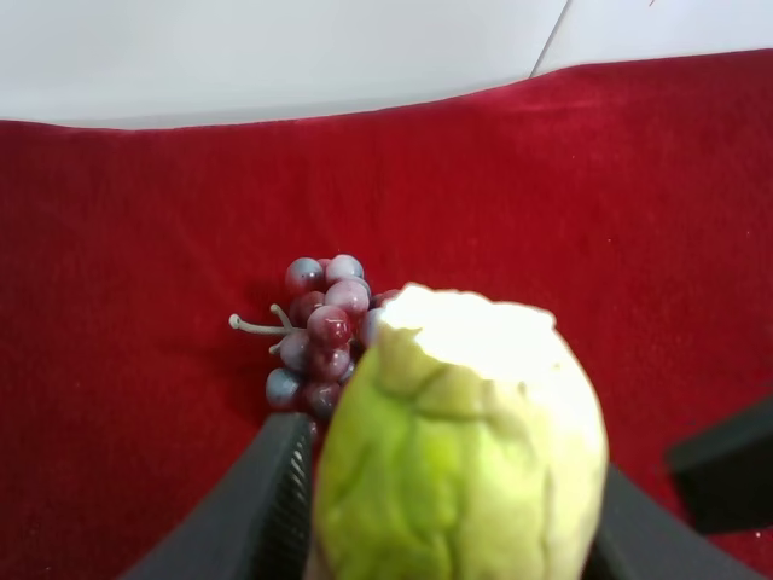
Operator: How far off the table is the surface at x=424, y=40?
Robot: Its height is 0.022 m.
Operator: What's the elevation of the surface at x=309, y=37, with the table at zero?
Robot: Its height is 0.029 m.
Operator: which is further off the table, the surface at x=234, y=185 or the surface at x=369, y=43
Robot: It's the surface at x=369, y=43.
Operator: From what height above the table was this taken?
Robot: It's 0.320 m up.
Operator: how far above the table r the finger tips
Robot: I'd estimate 0.209 m.
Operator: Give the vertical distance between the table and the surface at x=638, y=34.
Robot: Its height is 0.017 m.
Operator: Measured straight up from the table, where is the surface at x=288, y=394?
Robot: It's 0.029 m up.
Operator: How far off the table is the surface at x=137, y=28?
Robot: It's 0.039 m up.
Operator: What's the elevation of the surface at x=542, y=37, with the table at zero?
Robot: Its height is 0.020 m.
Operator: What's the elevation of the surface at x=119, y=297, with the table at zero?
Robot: Its height is 0.000 m.
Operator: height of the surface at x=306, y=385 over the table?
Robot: It's 0.031 m up.
